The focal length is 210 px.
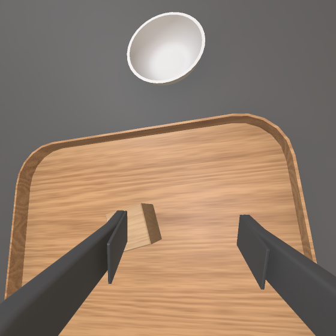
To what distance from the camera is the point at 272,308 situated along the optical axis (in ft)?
0.541

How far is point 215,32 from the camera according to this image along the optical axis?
0.756 ft

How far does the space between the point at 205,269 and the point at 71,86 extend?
0.263m

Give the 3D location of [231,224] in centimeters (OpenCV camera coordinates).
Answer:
(5.7, 5.1, 18.5)

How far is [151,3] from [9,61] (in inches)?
8.74

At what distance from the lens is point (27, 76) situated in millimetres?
287

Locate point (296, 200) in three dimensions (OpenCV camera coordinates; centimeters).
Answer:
(10.6, 2.7, 17.1)

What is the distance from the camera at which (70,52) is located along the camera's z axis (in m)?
0.277

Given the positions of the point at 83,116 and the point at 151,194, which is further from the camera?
the point at 83,116

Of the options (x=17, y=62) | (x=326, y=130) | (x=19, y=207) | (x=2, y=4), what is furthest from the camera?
(x=2, y=4)

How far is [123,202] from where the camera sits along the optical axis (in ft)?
0.699

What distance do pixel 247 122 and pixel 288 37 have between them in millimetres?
101

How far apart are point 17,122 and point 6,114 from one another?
2.4 centimetres

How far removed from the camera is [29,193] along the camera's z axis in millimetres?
244

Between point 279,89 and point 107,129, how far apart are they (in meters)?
0.185

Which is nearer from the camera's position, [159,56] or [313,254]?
[313,254]

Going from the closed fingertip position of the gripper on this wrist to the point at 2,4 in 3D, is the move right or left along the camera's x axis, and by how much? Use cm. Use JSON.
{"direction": "left", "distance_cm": 27.7}

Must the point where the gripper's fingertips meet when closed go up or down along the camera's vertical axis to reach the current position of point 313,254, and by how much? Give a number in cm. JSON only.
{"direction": "down", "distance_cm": 2.4}

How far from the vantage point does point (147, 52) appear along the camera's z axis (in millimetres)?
236

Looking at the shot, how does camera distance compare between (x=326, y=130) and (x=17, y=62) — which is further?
(x=17, y=62)

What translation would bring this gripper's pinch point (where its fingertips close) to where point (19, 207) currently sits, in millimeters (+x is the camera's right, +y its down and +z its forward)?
(-175, 4, 91)

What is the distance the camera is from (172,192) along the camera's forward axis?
20.3 cm

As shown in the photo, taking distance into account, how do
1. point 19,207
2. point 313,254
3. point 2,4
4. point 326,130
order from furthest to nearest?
point 2,4 > point 19,207 > point 326,130 > point 313,254

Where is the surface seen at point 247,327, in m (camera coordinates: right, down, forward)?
(0.065, 0.128, 0.167)

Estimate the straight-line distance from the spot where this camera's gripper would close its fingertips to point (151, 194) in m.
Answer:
0.075

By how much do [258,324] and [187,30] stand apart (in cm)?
28.2

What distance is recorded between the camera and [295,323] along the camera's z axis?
16.0cm
